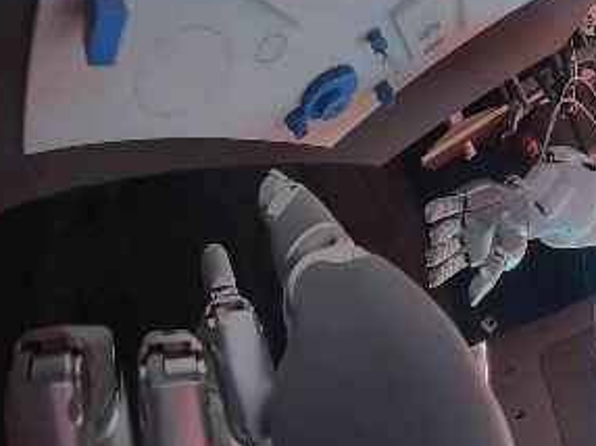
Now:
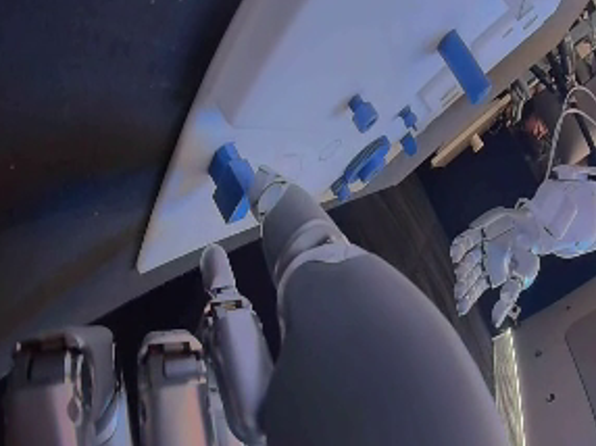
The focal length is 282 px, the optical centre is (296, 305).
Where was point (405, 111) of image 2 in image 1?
[373, 34]
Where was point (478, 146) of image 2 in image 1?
[470, 154]
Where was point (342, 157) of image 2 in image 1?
[293, 73]
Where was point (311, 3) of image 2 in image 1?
out of view
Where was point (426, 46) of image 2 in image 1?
out of view
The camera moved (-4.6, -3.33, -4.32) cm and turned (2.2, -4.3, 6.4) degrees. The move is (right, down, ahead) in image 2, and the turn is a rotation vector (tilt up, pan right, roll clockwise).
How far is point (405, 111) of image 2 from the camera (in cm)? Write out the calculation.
In image 1: (373, 34)
Lens distortion: too large to triangulate
Estimated depth ≈ 23.6 cm
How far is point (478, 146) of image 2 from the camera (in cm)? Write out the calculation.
In image 1: (470, 154)
Lens distortion: too large to triangulate
Estimated depth ≈ 178.2 cm
